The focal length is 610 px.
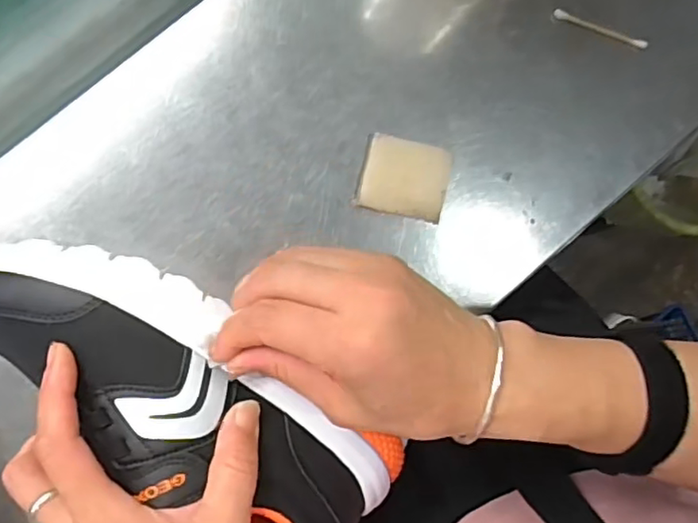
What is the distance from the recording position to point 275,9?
1.244 ft

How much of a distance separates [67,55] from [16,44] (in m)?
0.03

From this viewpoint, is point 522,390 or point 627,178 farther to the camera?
point 627,178

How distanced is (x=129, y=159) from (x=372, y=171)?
15.0 centimetres

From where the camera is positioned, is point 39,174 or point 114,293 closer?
point 114,293

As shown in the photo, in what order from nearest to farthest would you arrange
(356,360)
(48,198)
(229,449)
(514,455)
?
(356,360), (229,449), (48,198), (514,455)

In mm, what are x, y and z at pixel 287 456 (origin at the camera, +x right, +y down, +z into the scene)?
(-30, 95, 294)

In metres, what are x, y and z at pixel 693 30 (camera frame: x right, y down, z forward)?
(0.236, -0.159, 0.433)

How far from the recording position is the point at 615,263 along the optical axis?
1.27 meters

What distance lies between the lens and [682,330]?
74.9cm

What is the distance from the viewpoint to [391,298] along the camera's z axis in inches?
9.80

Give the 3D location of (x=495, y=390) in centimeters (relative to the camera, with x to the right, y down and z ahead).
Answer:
(6.3, 5.6, 26.6)

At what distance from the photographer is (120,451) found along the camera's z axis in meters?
0.27

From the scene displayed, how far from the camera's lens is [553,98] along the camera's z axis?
421 mm

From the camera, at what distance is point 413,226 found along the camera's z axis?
0.39m

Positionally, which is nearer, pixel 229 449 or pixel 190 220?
pixel 229 449

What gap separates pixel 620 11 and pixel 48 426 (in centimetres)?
43.0

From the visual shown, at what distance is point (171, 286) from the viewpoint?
290mm

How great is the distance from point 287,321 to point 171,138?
0.582 feet

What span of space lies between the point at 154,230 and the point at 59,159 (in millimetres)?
71

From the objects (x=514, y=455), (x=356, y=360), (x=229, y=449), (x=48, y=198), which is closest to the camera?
(x=356, y=360)

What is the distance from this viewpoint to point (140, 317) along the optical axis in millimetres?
280

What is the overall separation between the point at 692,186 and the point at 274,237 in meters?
1.05
